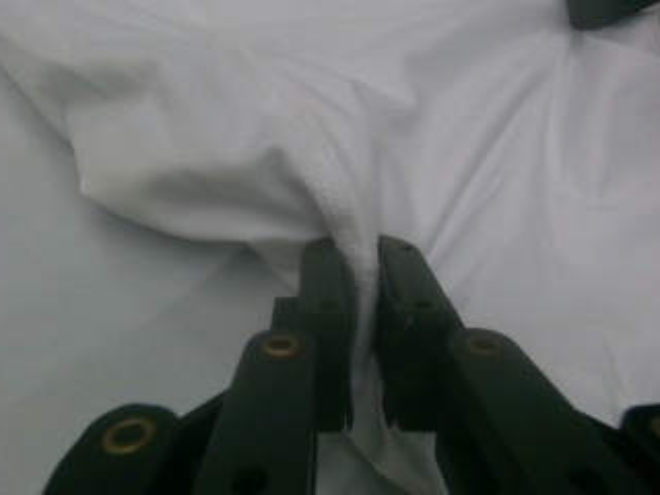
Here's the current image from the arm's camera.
Prompt: how far away is the spot at (625,252) from the camera in this shot
Report lengths in cm. Roughly is fine. Number only.
Response: 17

Prompt: how far away is the spot at (520,186) from the camera in this shot
Report lengths in cm. Roughly is fine. Number only.
Response: 17

Prompt: how far away is the spot at (343,328) from the camera in this shot
Report lengths in cm. Roughly is fine. Number only.
Response: 8

Prompt: how far away is the spot at (551,184) from the camera in this shot
Report lengths in cm. Roughly is fine. Number only.
Response: 18

Prompt: how far away is the spot at (423,386) from the camera in this shot
Report lengths in cm. Roughly is fine. Number only.
Response: 8

Prompt: how far away is the spot at (630,361) from the camera in this shot
Report lengths in cm. Roughly is fine. Number only.
Response: 14

